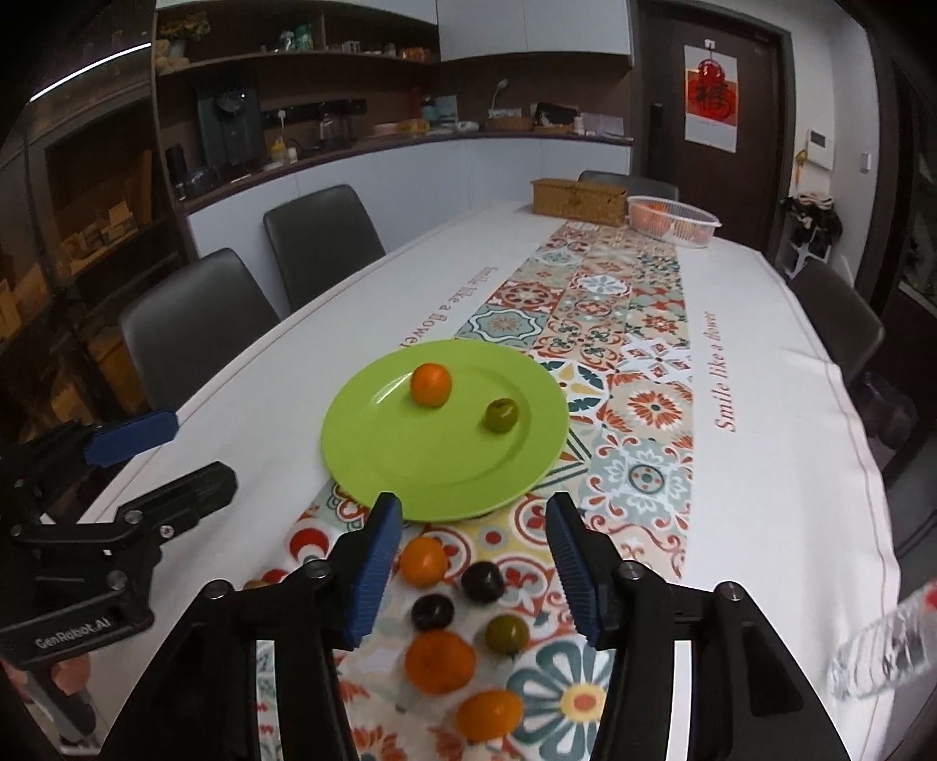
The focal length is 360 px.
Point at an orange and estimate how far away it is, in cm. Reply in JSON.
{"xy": [431, 381], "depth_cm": 33.2}
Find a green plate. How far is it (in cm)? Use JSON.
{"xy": [450, 469], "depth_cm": 29.1}
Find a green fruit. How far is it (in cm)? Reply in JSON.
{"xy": [505, 633], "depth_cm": 17.7}
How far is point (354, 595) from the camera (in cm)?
7.1
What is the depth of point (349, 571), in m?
0.079
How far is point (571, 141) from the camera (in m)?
1.442
